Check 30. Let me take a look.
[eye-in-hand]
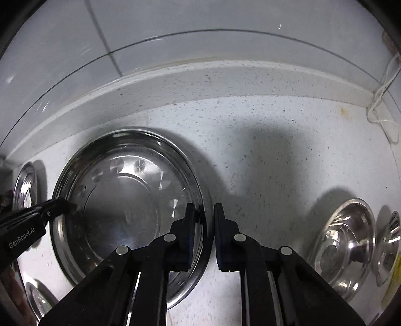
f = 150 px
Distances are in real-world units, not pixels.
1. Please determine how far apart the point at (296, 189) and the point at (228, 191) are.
7.5 cm
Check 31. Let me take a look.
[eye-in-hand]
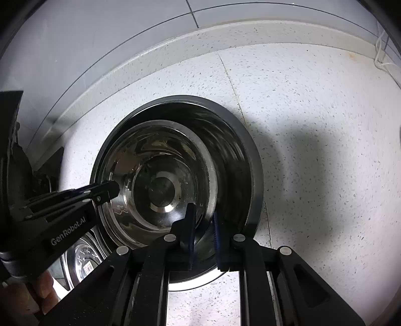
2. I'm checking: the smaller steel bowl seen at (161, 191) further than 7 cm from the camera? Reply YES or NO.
YES
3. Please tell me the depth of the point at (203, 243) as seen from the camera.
11.8 cm, roughly.
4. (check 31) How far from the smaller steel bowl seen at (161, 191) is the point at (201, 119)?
9.2 cm
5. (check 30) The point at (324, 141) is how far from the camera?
Close to 15.9 cm.
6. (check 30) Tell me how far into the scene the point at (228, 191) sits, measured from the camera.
The camera is 14.6 cm from the point at (228, 191).
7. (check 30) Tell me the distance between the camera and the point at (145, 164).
About 15.4 cm.
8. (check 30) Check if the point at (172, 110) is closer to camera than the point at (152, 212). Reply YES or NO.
NO
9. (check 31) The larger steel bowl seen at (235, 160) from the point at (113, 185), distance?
Roughly 12.1 cm.
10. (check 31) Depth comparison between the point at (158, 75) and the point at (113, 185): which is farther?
The more distant is the point at (158, 75).
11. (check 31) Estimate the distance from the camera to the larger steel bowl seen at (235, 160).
Looks like 13.4 cm.
